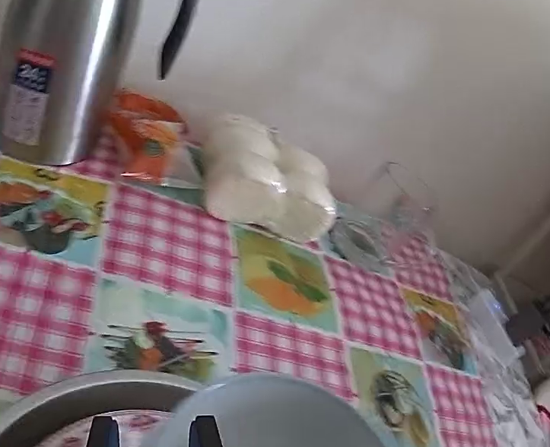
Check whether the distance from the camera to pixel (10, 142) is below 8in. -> No
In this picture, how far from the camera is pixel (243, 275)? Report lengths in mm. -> Depth: 447mm.
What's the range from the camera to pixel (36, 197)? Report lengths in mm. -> Roughly 383mm from the viewpoint.
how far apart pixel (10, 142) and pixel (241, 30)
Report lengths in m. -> They're about 0.30m apart.
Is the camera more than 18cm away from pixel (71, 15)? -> Yes
